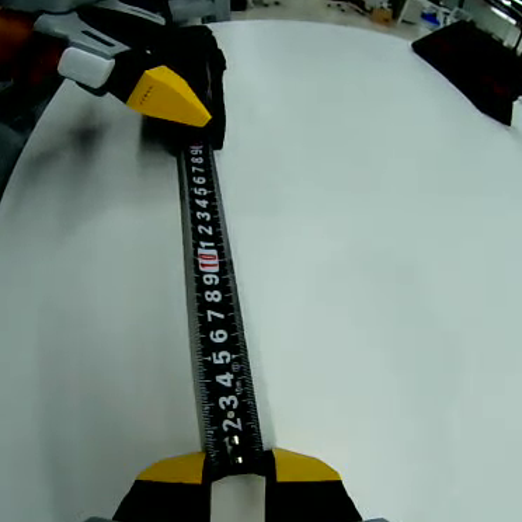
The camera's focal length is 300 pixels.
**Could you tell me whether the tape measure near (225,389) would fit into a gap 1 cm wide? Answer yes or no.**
No.

